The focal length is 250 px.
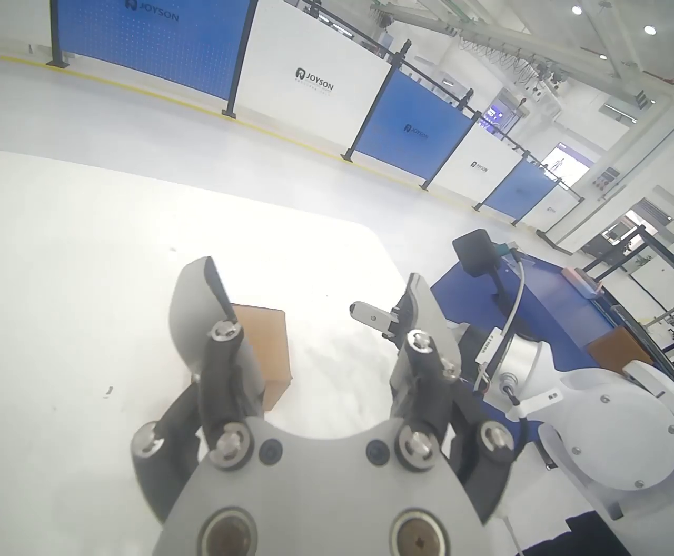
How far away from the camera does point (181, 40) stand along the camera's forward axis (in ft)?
7.016

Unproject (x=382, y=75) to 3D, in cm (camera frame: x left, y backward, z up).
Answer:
(-61.2, -269.1, 223.9)

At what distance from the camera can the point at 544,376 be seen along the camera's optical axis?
9.01 inches

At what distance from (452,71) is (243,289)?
246.89 inches

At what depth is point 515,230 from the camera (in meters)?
4.691

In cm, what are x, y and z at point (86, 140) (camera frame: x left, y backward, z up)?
(156.6, -151.1, 89.4)

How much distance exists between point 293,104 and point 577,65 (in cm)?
490.3

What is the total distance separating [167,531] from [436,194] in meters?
4.640

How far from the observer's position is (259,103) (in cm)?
275.1

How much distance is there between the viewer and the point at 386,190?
3243 millimetres

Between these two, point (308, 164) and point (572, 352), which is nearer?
point (572, 352)

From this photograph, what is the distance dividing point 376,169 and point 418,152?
598mm

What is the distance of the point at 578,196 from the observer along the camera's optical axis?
4.405 meters

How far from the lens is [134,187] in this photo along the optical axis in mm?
420

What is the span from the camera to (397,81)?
8.937 ft

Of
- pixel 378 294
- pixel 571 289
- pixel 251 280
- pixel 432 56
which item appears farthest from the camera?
pixel 432 56

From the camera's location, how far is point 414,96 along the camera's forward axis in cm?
286.8

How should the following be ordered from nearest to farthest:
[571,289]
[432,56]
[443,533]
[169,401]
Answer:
[443,533] → [169,401] → [571,289] → [432,56]

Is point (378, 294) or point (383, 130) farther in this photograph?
point (383, 130)

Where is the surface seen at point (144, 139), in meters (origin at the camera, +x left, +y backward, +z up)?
(1.364, -1.798, 1.036)

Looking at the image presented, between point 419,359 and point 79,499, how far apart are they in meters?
0.284

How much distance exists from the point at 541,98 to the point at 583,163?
1584 mm

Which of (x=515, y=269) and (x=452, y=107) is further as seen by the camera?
(x=452, y=107)
